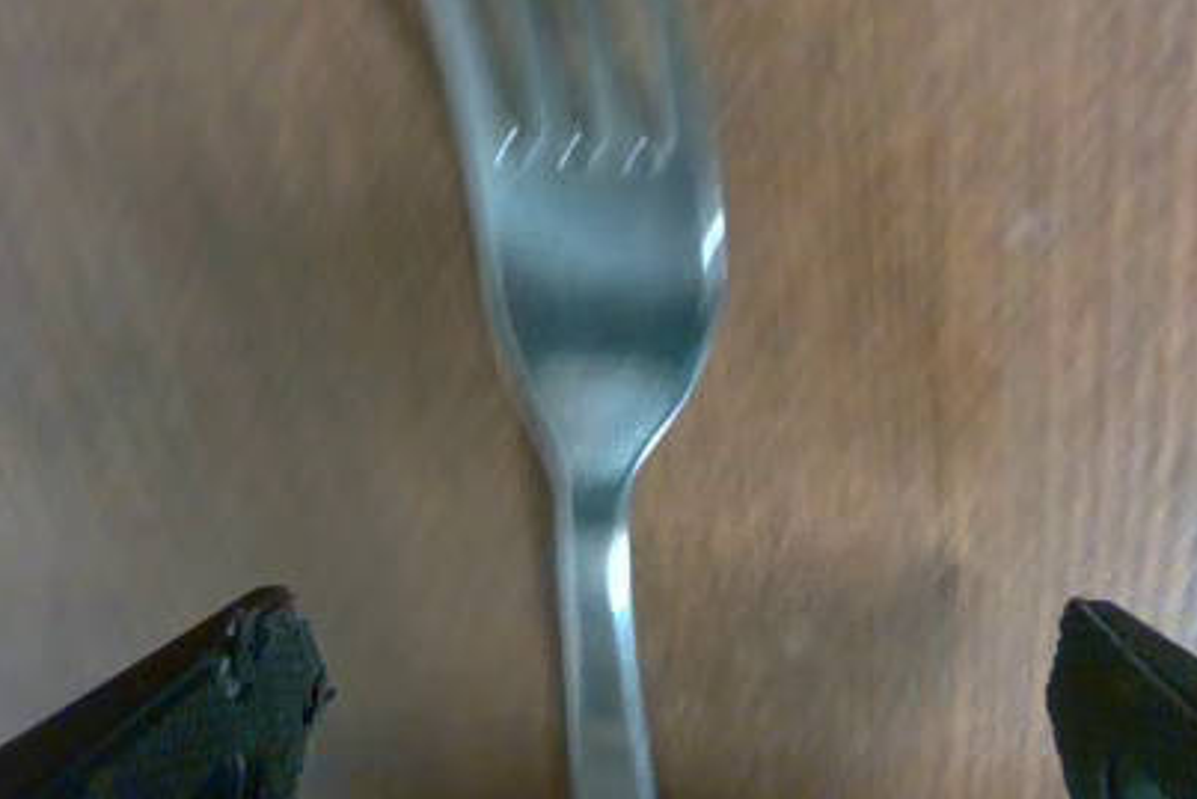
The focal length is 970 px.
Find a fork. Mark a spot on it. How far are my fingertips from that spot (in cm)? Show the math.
Where the fingertips would meet: at (672, 642), depth: about 9.5 cm
Fork: at (553, 13), depth: about 9.8 cm
Ahead = object depth - fingertip depth = 9.8 - 9.5 = 0.3 cm
Right of the fingertips: about -1.2 cm
Down from the fingertips: about -6.3 cm
Total distance = sqrt(ahead^2 + right^2 + down^2) = sqrt(0.3^2 + (-1.2)^2 + (-6.3)^2) = 6.4 cm
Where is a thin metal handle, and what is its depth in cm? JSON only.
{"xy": [607, 741], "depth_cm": 13.8}
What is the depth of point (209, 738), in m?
0.08
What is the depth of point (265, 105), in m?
0.11
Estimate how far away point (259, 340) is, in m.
0.12
